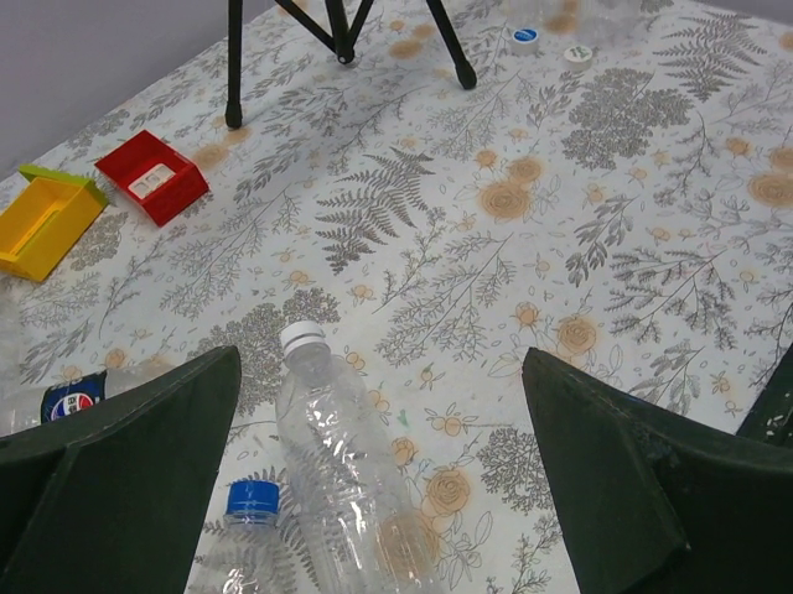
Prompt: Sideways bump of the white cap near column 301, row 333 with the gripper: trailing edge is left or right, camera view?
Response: Right

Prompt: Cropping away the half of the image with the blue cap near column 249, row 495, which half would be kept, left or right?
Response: Right

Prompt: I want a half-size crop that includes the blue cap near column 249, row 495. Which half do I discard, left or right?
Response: Right

